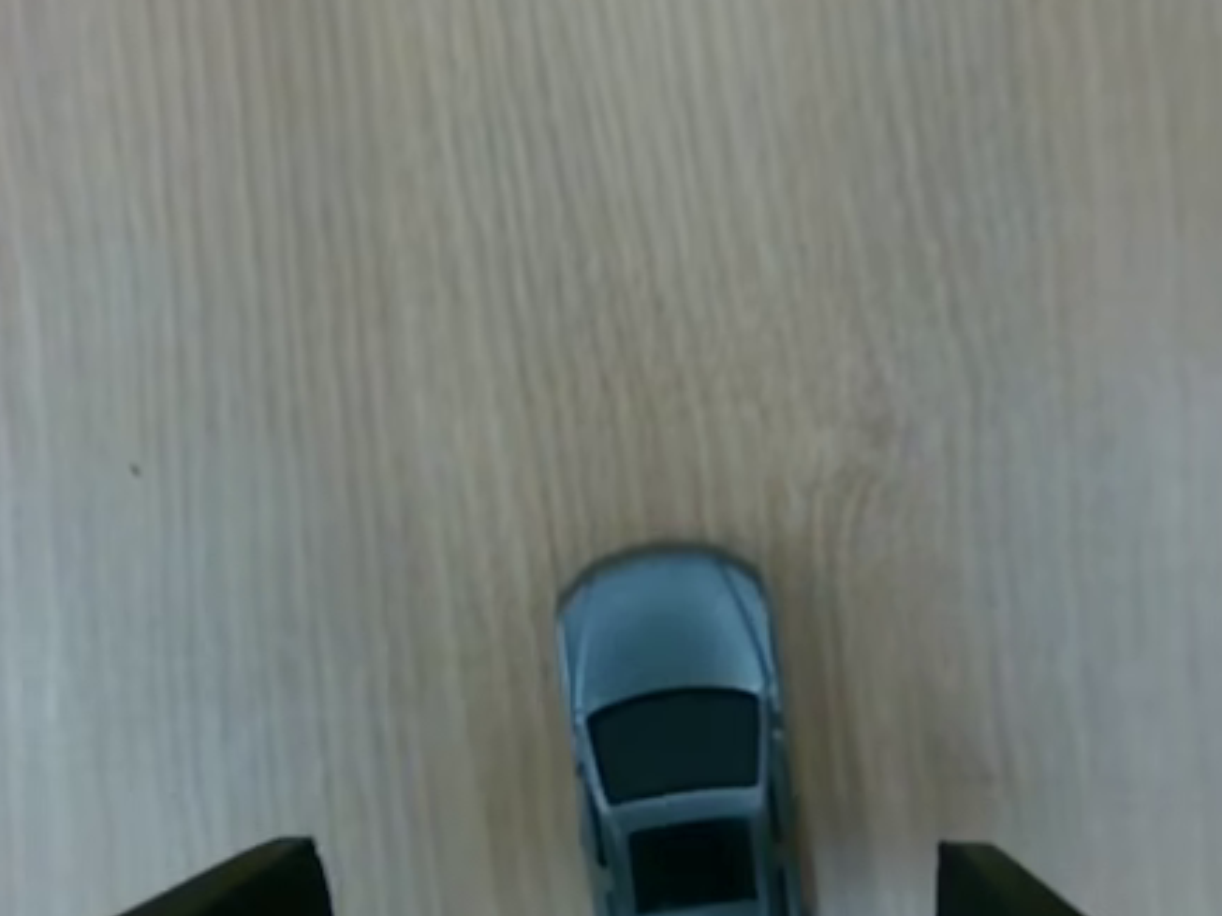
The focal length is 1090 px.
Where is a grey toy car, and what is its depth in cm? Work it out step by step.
Position in the image: (672, 687)
Edge pixels: (583, 829), (789, 805)
Size in the image = √((789 − 583)² + (829 − 805)²) = 207 px
Real size ≈ 2.4 cm
Distance = focal length × real size / size in the image = 1090 × 2.4 / 207 = 12.6 cm
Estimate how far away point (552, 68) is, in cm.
13.7
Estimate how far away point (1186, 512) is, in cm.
14.0
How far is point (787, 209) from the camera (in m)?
0.138
